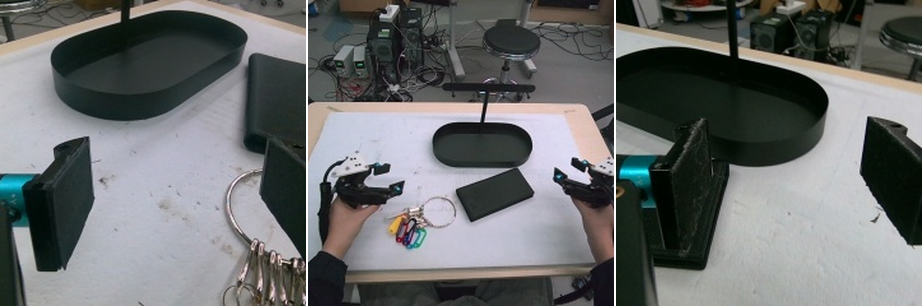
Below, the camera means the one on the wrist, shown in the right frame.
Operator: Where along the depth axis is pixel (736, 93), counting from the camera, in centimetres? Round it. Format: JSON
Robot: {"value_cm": 36}
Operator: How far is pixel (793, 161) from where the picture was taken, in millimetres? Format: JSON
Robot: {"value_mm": 269}
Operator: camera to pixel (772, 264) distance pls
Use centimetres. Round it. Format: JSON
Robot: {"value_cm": 19}
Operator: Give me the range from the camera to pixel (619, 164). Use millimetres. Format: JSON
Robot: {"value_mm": 82}
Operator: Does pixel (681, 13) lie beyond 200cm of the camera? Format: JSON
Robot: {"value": true}
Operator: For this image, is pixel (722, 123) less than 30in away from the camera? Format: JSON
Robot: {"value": true}
